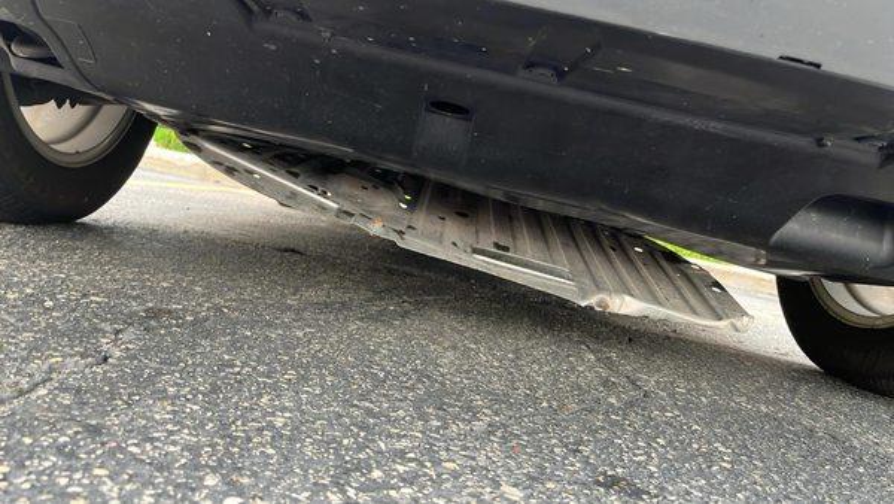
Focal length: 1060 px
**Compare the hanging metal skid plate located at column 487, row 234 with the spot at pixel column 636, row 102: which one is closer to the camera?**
spot at pixel column 636, row 102

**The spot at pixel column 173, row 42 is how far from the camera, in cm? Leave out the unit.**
201.2

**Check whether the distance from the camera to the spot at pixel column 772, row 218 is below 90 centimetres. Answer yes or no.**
no

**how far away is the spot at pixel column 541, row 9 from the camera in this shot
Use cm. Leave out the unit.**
187.9

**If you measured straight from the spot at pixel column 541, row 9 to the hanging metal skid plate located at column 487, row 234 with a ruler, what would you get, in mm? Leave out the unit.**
634

